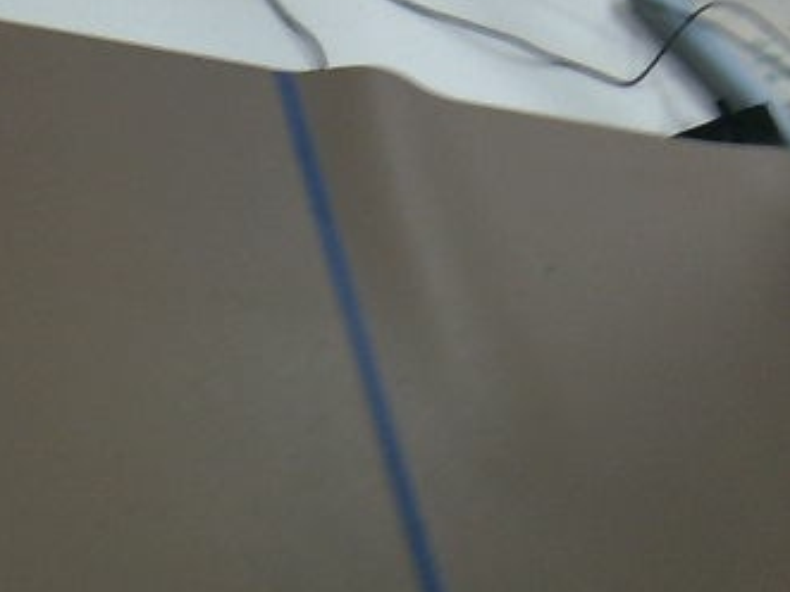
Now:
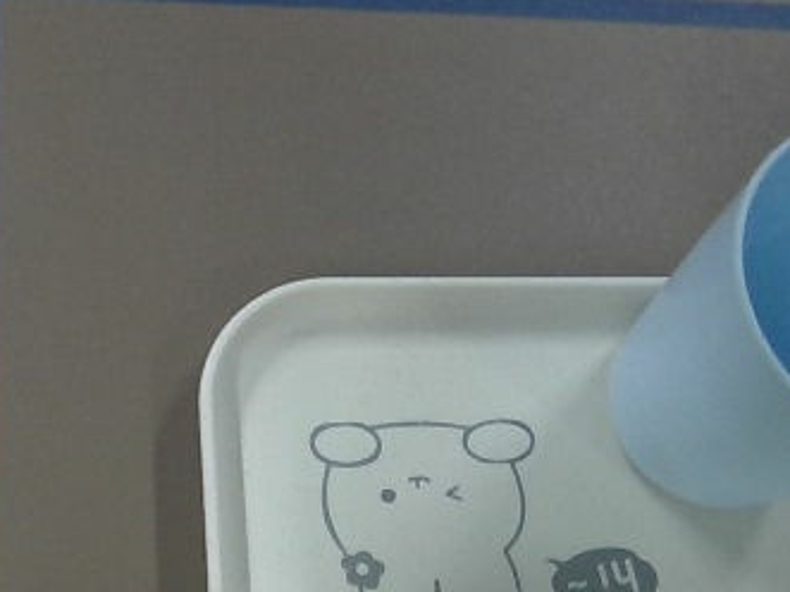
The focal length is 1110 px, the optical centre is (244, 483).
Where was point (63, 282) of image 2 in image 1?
out of view
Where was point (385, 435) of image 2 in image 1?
out of view
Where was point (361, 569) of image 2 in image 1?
out of view
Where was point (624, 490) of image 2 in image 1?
out of view
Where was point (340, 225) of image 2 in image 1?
out of view
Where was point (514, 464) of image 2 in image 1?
out of view
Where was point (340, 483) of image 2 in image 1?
out of view
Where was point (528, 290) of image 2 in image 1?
out of view
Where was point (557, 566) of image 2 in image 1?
out of view
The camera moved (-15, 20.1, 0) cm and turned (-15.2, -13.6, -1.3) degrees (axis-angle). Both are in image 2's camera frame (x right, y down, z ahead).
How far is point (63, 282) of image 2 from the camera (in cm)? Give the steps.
In image 1: out of view, so can't triangulate
Depth ≈ 28.9 cm
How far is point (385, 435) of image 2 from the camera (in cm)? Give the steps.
In image 1: out of view, so can't triangulate
Depth ≈ 28.7 cm
